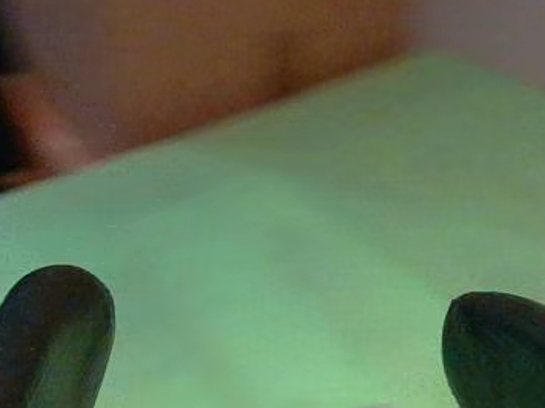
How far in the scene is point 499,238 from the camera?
1.280ft

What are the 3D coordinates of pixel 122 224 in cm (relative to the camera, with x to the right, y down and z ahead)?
(-9.7, 1.4, 40.0)

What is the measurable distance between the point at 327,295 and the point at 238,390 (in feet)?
0.268

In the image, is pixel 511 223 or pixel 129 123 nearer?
pixel 511 223

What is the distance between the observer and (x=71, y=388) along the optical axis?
0.259 ft

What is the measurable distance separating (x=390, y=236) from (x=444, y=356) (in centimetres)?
28.9

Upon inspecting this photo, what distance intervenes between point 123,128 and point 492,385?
17.49 inches

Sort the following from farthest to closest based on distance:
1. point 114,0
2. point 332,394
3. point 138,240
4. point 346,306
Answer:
point 114,0 > point 138,240 > point 346,306 > point 332,394

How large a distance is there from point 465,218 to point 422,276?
0.067 m

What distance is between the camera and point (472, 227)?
15.69 inches

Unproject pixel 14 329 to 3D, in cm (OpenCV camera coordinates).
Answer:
(-3.2, 1.5, 7.4)

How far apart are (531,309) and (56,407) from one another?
0.065 m

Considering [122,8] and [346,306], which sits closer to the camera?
[346,306]

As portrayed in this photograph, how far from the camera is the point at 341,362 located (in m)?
0.308

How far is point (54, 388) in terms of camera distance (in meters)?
0.072

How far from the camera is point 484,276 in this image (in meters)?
0.361

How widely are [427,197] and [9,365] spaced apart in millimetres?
383

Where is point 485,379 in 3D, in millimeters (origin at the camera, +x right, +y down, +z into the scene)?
(31, 26, 91)

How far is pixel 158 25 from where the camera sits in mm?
472

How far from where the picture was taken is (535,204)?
1.375ft

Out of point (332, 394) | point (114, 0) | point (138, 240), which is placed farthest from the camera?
point (114, 0)

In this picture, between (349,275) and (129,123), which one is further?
(129,123)

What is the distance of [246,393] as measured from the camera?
0.292 meters
